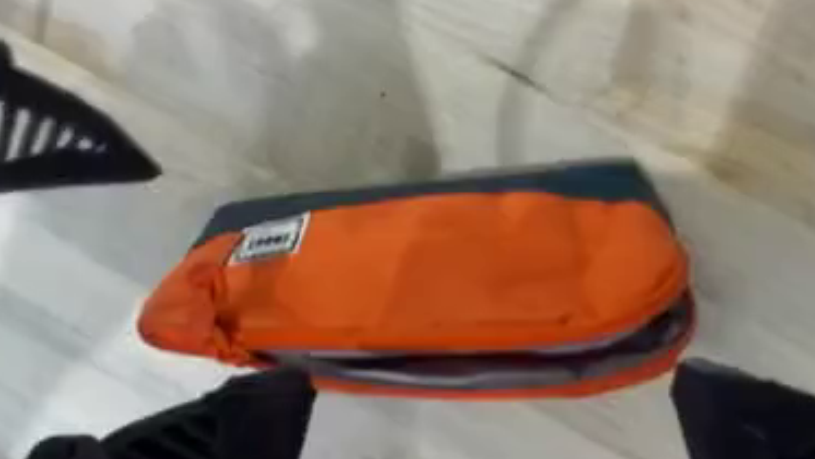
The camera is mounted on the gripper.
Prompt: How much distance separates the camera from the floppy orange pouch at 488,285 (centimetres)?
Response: 27.5

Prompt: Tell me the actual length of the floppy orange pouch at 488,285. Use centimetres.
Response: 21.3

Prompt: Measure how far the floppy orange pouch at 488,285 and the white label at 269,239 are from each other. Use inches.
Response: 4.2

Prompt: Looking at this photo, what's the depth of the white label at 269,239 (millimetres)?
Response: 330

